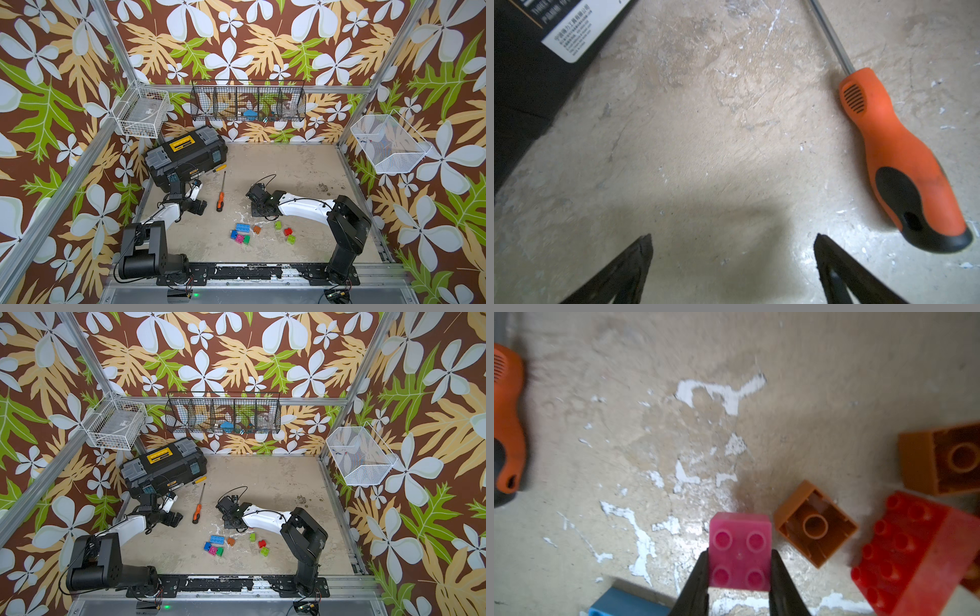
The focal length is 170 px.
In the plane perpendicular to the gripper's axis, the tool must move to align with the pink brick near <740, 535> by 0.1 centimeters to the right and 2.1 centimeters up.
